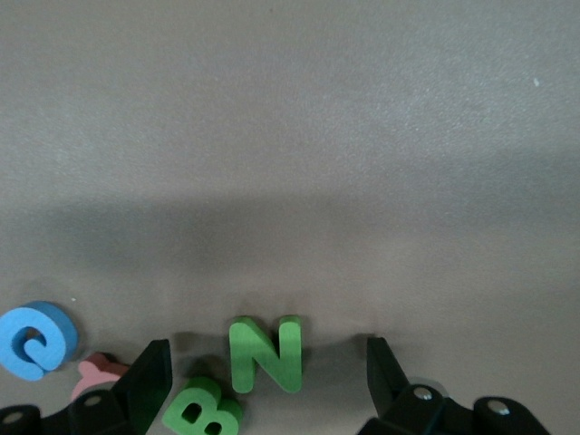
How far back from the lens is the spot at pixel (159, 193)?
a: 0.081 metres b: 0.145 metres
b
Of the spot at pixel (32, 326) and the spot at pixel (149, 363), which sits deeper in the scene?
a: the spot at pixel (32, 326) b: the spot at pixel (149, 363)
a
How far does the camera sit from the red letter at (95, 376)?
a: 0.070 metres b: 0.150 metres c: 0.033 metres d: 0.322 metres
b
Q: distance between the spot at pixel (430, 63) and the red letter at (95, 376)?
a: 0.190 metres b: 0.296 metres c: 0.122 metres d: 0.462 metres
a
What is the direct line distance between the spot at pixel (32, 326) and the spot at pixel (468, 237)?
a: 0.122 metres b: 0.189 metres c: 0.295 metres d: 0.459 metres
b
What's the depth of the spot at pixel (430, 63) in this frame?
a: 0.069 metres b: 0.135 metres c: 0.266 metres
b
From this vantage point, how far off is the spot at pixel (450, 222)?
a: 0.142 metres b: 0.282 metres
a
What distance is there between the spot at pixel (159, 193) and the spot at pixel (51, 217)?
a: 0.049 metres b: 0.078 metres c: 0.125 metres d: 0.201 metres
a
